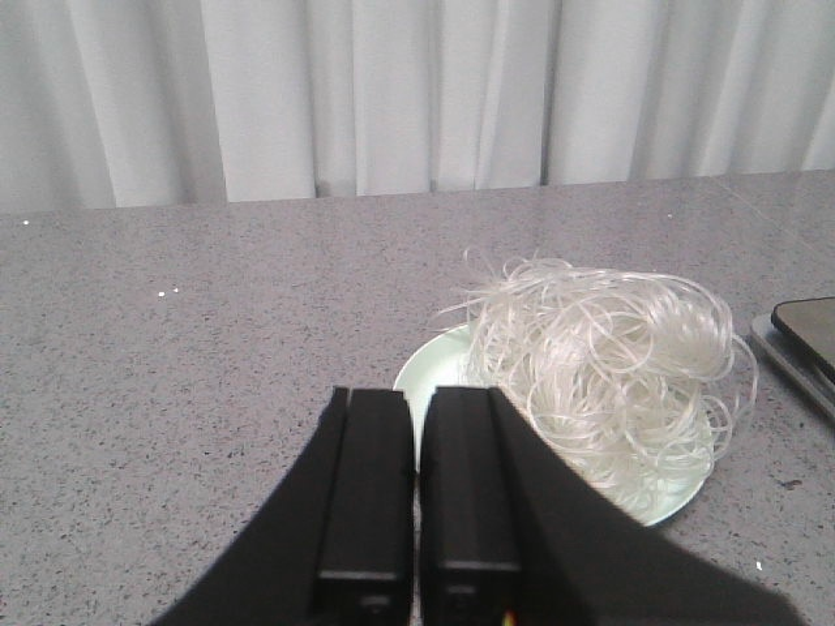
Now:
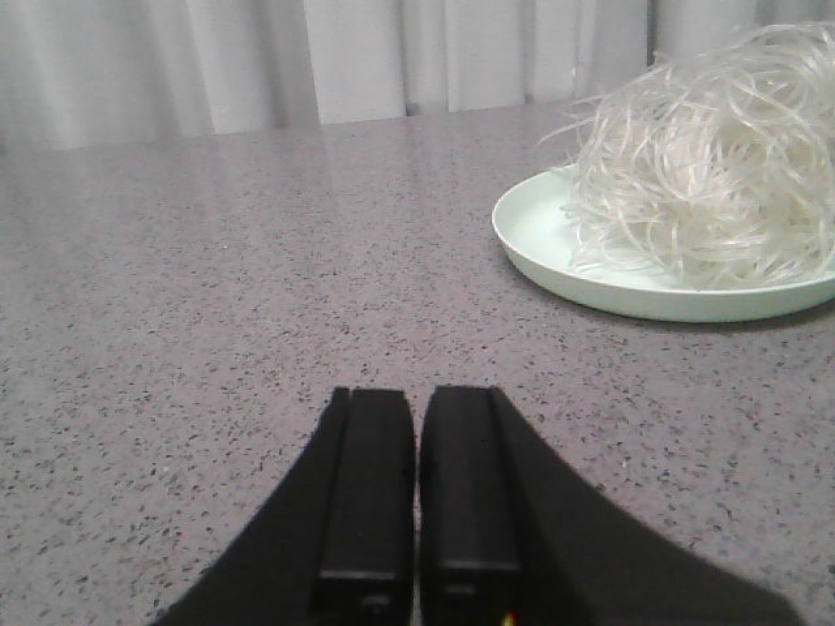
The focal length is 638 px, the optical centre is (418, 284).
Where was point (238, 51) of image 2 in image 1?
[143, 128]
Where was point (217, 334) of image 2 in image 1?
[131, 540]
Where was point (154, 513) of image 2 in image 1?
out of view
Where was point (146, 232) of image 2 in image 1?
[52, 372]
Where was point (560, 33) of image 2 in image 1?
[463, 131]
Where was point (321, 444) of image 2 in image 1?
on the gripper
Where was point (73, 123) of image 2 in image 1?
out of view
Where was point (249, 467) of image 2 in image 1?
out of view
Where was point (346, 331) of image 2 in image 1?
hidden
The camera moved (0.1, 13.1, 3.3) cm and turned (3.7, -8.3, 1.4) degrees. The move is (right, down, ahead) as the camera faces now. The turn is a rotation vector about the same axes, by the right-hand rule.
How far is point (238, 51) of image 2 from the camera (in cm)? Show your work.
Match in image 1: (143, 128)
Lens distortion: small
With the camera's turn undone = (143, 128) rotated by (-3.7, 8.3, -1.4) degrees = (247, 183)
Parallax in y = 183 − 51 = 132 px
Pixels from centre = 183 − 284 = -101 px
Depth = (focal length × move down − pixels from centre × move ahead) ÷ parallax = (638 × 13.1 − (-101) × 3.3) ÷ 132 = (8357.8 − (-333.3)) ÷ 132 = 8691.1 ÷ 132 = 65.8 cm
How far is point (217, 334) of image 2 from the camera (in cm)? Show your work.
Match in image 1: (131, 540)
Lens distortion: small
With the camera's turn undone = (131, 540) rotated by (-3.7, 8.3, -1.4) degrees = (236, 580)
Parallax in y = 580 − 334 = 246 px
Pixels from centre = 580 − 284 = 296 px
Depth = (focal length × move down − pixels from centre × move ahead) ÷ parallax = (638 × 13.1 − 296 × 3.3) ÷ 246 = (8357.8 − 976.8) ÷ 246 = 7381 ÷ 246 = 30.0 cm
